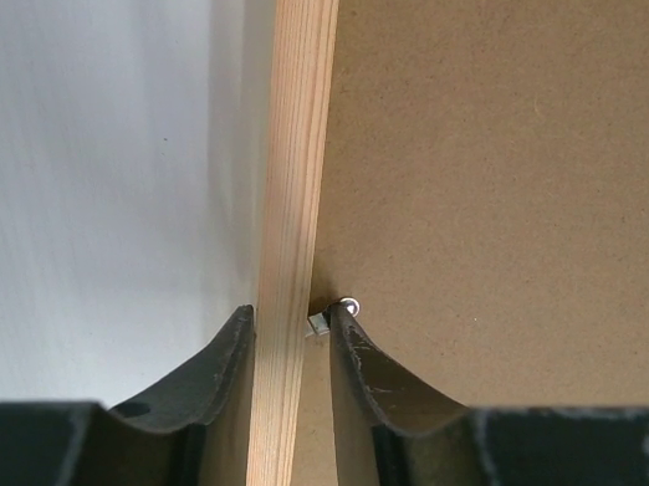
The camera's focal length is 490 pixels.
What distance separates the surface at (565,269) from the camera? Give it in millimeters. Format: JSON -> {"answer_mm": 153}
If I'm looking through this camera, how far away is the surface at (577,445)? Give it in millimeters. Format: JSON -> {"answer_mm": 34}
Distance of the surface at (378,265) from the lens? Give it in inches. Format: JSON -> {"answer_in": 5.7}
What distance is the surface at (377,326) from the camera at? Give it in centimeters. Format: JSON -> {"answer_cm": 14.9}
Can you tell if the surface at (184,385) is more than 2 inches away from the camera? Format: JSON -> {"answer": true}
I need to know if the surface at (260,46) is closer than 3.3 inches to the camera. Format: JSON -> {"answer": false}
